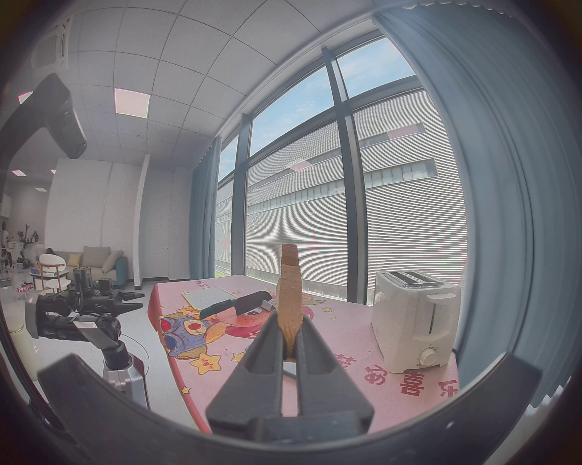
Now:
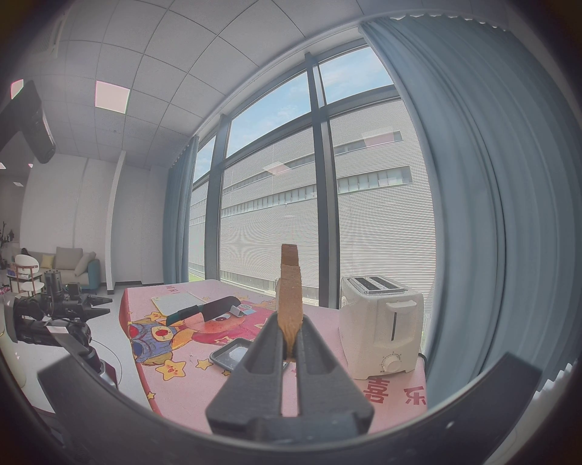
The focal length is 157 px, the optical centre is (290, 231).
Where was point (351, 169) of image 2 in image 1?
[375, 163]
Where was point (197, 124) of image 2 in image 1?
[219, 124]
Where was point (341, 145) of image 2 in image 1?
[364, 139]
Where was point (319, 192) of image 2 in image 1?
[347, 186]
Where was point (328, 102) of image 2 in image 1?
[351, 95]
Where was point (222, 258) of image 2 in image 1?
[248, 256]
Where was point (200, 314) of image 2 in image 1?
[233, 308]
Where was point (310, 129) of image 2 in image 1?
[333, 124]
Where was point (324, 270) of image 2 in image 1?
[352, 266]
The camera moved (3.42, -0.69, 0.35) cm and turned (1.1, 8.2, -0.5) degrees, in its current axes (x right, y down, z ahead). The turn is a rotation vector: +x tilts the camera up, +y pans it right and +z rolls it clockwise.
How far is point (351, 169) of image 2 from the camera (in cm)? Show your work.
Same point in image 1: (375, 163)
Lens distortion: too large to triangulate
Estimated depth ≈ 92.8 cm
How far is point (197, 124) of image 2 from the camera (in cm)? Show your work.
Same point in image 1: (219, 124)
Lens distortion: too large to triangulate
Estimated depth ≈ 199.7 cm
